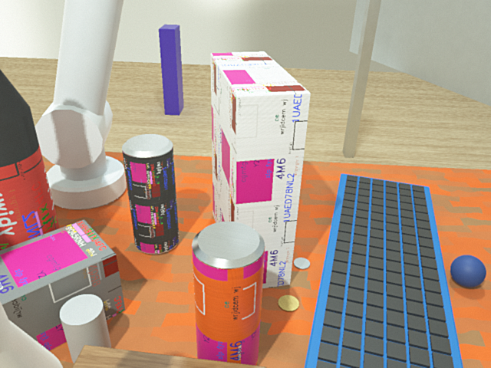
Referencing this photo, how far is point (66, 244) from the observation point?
388mm

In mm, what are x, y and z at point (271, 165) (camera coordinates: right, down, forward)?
(23, -17, 371)

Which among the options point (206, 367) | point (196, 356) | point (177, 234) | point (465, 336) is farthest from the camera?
point (177, 234)

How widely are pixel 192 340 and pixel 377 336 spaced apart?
0.17 meters

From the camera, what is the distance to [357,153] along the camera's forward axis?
2.74 metres

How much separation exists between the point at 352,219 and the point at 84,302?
33.2 cm

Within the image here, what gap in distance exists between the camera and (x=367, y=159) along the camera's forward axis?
267.7 centimetres

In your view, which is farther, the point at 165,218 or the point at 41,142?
the point at 41,142

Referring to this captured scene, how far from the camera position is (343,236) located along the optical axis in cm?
50.2

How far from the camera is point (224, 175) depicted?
43.6 centimetres

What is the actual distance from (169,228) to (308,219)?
0.19 metres

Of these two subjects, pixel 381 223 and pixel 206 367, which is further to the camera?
pixel 381 223

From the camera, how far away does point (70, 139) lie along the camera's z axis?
0.52 m

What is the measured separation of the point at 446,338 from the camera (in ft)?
1.23

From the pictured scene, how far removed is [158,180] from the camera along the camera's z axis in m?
0.44

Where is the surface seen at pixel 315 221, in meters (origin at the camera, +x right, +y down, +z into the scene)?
(0.094, 0.050, 0.557)

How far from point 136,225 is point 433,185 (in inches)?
18.00
